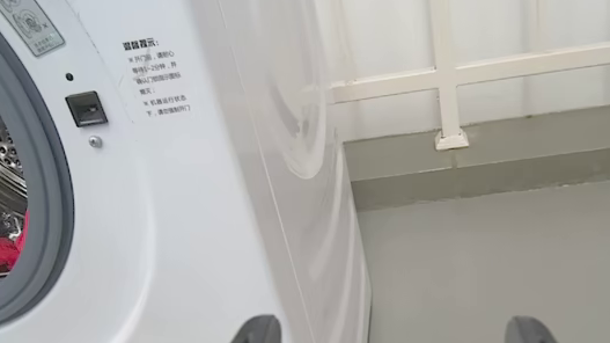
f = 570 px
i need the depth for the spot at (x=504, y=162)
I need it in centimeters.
108.7 centimeters
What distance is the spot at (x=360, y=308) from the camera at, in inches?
30.2 inches
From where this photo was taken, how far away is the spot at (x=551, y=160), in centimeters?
106.4 centimeters
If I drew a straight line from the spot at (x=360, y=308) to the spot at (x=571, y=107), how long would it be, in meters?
0.779 meters
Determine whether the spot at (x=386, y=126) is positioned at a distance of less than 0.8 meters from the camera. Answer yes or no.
no
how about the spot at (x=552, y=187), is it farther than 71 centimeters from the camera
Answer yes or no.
yes
